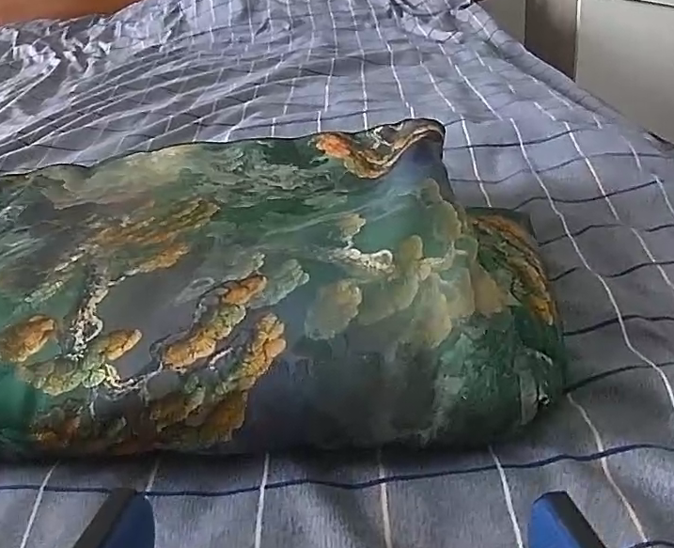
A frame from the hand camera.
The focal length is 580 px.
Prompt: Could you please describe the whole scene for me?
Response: A soft, folded or stuffed fabric item with a green, grey and orange pattern lies on a wrinkled grey cloth with light and dark lines. Behind it, the cloth stretches back towards a brownish surface at the top left and a pale panel at the top right. Blue-tipped gripper parts show along the bottom edge.

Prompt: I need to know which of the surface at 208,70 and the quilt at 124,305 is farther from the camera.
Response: The surface at 208,70

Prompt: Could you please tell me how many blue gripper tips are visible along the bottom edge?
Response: There are two blue gripper tips.

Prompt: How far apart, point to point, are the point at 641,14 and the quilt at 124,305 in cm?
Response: 176.8 centimetres

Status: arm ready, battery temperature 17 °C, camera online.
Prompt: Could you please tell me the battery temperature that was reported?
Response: The reported battery temperature is 17 °C.

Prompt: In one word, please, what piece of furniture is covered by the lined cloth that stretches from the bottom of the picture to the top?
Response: Bed

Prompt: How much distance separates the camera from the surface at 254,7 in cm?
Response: 137.0 centimetres

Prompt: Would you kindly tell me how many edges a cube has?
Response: A cube has twelve edges.

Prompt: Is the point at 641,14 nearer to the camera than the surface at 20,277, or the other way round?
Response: The surface at 20,277

